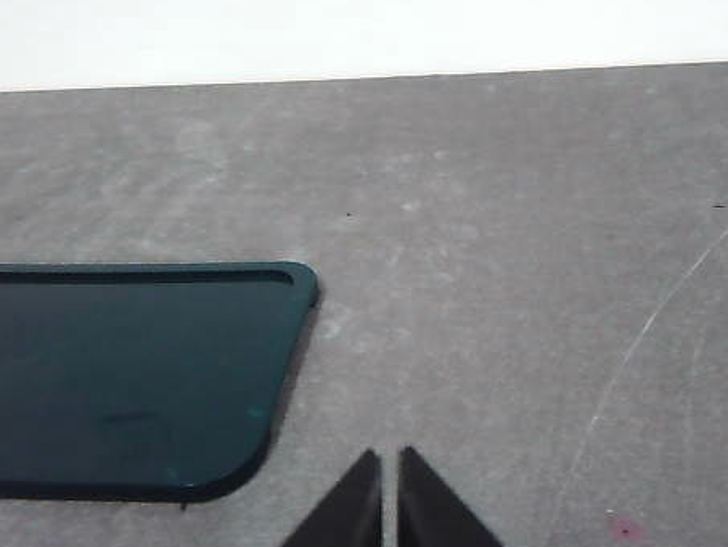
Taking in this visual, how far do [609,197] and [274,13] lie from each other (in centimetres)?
37.2

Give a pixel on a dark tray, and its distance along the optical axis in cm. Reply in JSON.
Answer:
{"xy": [68, 374], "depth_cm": 33.9}

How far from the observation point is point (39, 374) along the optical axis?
1.124 ft

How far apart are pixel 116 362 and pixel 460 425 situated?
6.49 inches

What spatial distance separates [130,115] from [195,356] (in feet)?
1.260

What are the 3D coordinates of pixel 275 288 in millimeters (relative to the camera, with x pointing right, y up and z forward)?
(-47, -8, 388)

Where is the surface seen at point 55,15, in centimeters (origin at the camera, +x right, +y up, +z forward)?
(-28.7, 24.1, 69.8)

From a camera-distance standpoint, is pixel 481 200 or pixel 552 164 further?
pixel 552 164

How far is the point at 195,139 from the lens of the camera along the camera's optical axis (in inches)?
23.51

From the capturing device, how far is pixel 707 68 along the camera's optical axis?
64.0 cm

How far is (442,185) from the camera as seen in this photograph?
485 mm

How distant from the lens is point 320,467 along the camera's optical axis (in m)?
0.279

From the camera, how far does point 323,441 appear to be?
0.291 metres

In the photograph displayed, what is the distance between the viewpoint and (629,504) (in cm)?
25.1

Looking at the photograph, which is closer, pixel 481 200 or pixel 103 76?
pixel 481 200

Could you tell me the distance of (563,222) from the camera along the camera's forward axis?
42.8cm

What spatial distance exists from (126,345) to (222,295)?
5.6 centimetres

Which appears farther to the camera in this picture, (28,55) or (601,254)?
(28,55)
